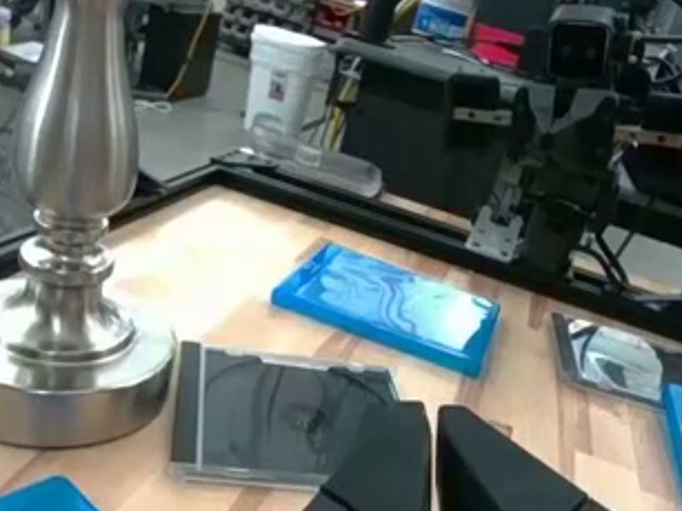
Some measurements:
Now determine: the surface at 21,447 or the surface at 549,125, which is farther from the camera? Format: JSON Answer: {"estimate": "surface at 549,125"}
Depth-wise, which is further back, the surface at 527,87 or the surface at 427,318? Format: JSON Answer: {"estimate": "surface at 527,87"}
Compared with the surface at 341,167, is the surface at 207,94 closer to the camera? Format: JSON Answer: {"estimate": false}
